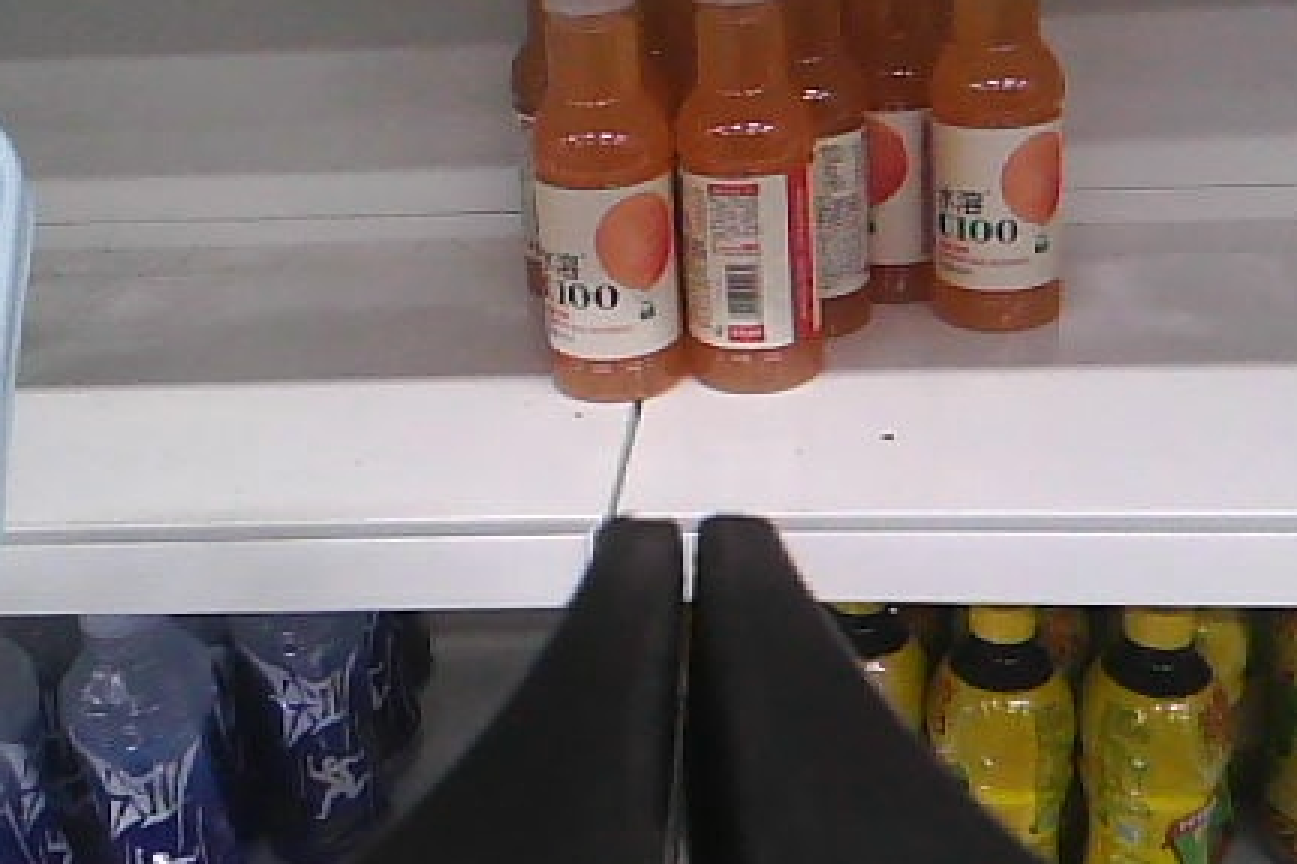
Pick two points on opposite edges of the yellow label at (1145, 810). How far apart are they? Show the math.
Physical size ≈ 5.2 cm
Edges: (1091, 807), (1211, 815)
Apparent size = sqrt((1211 - 1091)^2 + (815 - 807)^2) = 120 px
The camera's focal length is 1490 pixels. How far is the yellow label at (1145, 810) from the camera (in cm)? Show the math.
Depth = focal length * physical size / apparent size = 1490 * 5.2 / 120 = 64.6 cm
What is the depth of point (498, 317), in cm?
78.6
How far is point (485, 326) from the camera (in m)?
0.78
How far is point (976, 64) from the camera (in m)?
0.70
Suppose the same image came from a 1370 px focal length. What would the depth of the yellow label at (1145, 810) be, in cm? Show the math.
Depth = focal length * physical size / apparent size = 1370 * 5.2 / 120 = 59.4 cm
